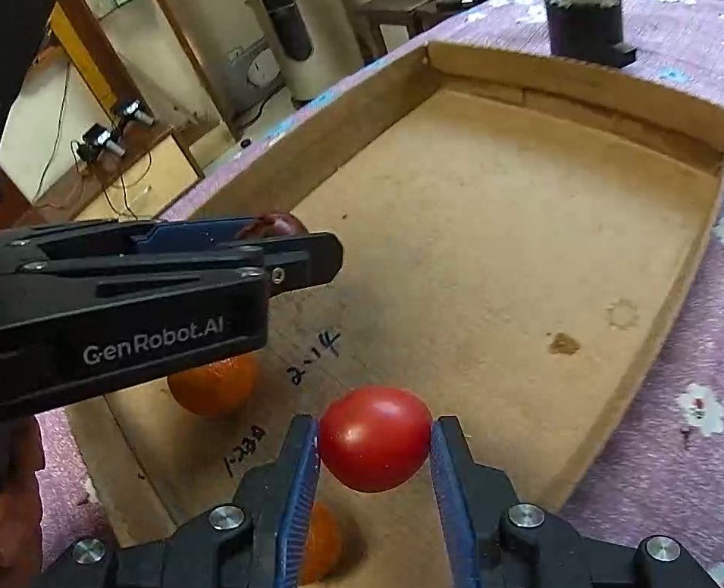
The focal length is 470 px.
Q1. Give an estimate of the distance between the surface at (161, 486) and the surface at (495, 547). In millimeters, please.
A1. around 156 mm

Q2. Give the depth of the surface at (484, 415) relative to the camera. In millimeters, please.
A2. around 156 mm

Q3. Checking: how far is the surface at (680, 42) from my camera right now? In millimeters, please.
A3. around 271 mm

Q4. depth from camera for the surface at (161, 486)
In millimeters, please.
A4. around 176 mm

